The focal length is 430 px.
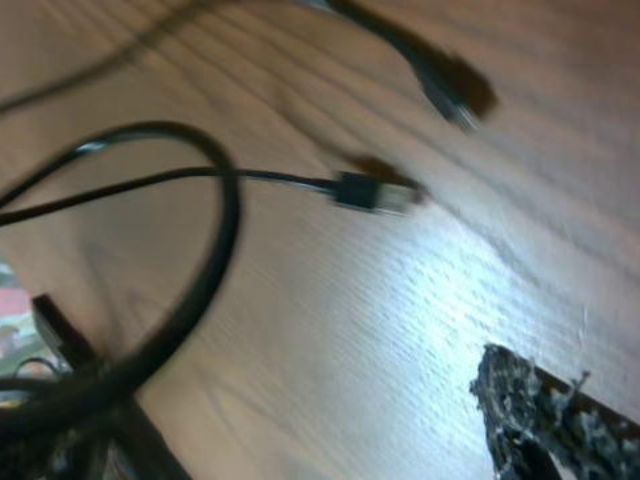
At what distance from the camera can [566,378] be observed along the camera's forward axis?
0.166m

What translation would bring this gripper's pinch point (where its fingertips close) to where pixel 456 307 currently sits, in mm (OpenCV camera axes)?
(64, -7, 90)

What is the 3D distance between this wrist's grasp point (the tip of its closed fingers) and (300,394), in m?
0.187

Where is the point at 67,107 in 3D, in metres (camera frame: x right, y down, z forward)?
(-0.221, -0.116, 0.359)

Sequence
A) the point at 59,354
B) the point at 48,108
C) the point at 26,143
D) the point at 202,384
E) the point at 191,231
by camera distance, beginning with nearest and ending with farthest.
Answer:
the point at 191,231, the point at 202,384, the point at 48,108, the point at 26,143, the point at 59,354

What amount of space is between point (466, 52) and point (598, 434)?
0.127m

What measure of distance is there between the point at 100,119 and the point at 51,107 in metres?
0.098

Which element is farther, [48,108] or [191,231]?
[48,108]

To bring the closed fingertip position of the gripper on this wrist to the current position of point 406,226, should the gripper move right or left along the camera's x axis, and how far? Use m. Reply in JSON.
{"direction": "right", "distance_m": 0.044}

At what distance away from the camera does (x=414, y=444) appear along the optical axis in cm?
22.4

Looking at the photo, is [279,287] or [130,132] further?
[130,132]

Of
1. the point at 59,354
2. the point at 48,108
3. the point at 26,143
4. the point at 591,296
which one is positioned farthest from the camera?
the point at 59,354

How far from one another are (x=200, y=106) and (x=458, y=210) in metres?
0.159

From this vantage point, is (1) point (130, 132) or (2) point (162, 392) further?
(2) point (162, 392)

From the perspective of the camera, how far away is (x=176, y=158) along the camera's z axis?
27.9 centimetres

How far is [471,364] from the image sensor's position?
0.189 m

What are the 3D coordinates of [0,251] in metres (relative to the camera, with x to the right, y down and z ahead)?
(-0.544, 0.019, 0.690)

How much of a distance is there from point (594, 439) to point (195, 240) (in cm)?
26.3

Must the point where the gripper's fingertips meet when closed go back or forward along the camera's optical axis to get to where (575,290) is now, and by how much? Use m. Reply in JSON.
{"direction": "forward", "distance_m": 0.060}

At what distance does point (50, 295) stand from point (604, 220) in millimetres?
639

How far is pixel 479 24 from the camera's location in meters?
0.146

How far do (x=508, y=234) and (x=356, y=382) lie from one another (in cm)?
11.8

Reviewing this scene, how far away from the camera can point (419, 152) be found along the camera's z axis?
0.173 meters

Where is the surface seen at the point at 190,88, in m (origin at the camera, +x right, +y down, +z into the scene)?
(-0.077, -0.089, 0.248)

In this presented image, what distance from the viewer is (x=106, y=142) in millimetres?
333

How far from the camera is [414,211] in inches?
7.19

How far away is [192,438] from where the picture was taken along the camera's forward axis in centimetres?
40.2
